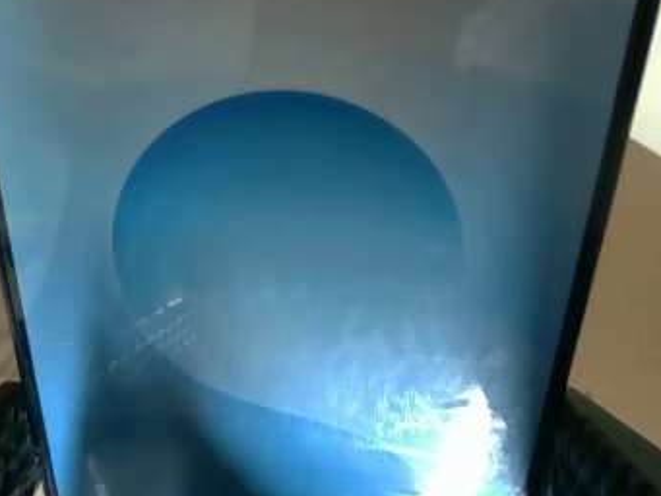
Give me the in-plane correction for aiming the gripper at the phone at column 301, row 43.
2 mm to the right and 56 mm up.

